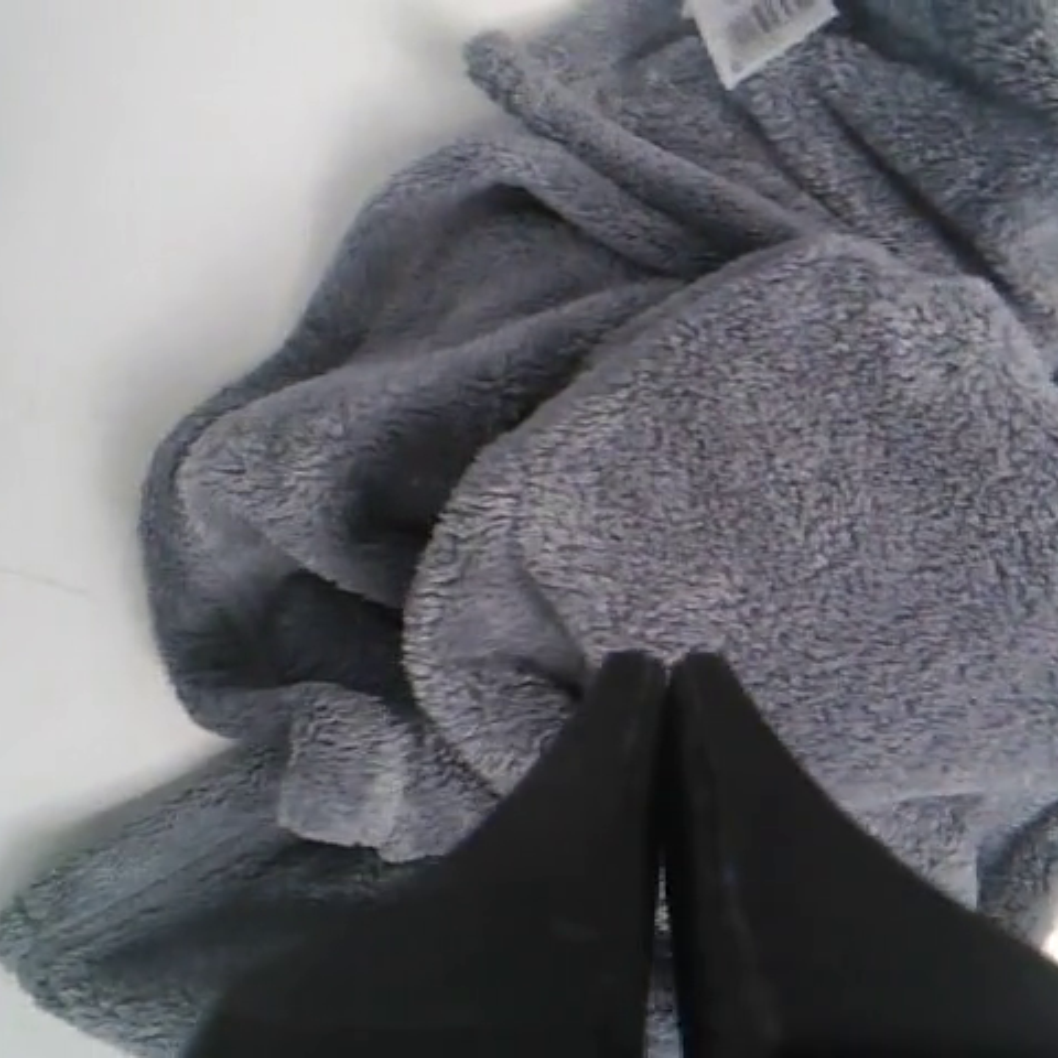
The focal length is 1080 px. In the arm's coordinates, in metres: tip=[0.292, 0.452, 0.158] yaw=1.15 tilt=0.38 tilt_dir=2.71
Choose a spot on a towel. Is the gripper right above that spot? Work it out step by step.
Towel: at (832, 488)
Where the gripper would land: (644, 630)
Gap right in the picture ≈ 0.033 m
Gap up in the picture ≈ 0.036 m
Picture right, in the arm's axes = (cos(yaw), sin(yaw)) = (cos(1.15), sin(1.15)) = (0.408, 0.913)
Picture up, in the arm's axes = (-sin(yaw), cos(yaw)) = (-0.913, 0.408)
Move = gap right × picture right + gap up × picture up = 0.033 × (0.408, 0.913) + 0.036 × (-0.913, 0.408) = (-0.019, 0.045) m
New position = tip + move = (0.292, 0.452) + (-0.019, 0.045) = (0.273, 0.497) m
Length of the move = √((-0.019)² + 0.045²) = 0.049 m
Lined up (within 0.02 m)? 0.049 ≥ 0.02, so no
